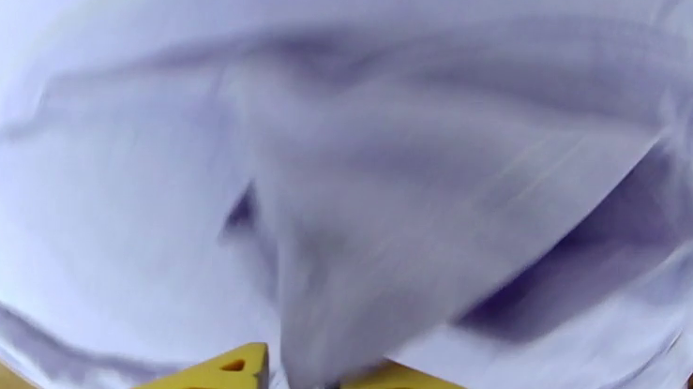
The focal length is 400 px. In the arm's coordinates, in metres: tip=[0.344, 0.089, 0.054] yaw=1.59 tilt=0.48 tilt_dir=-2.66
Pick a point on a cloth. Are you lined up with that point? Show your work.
Cloth: at (204, 66)
Where the gripper would land: (339, 285)
Gap right in the image: about -0.049 m
Gap up in the image: about 0.077 m
Image right, in the arm's axes = (cos(yaw), sin(yaw)) = (cos(1.59), sin(1.59)) = (-0.019, 1.000)
Image up, in the arm's axes = (-sin(yaw), cos(yaw)) = (-1.000, -0.019)
Move = gap right * image right + gap up * image up = -0.049 * (-0.019, 1.000) + 0.077 * (-1.000, -0.019) = (-0.076, -0.050) m
Goal = tip + move = (0.344, 0.089) + (-0.076, -0.050) = (0.268, 0.039) m
Length of the move = sqrt((-0.076)^2 + (-0.050)^2) = 0.091 m
Lined up (within 0.02 m)? 0.091 >= 0.02, so no
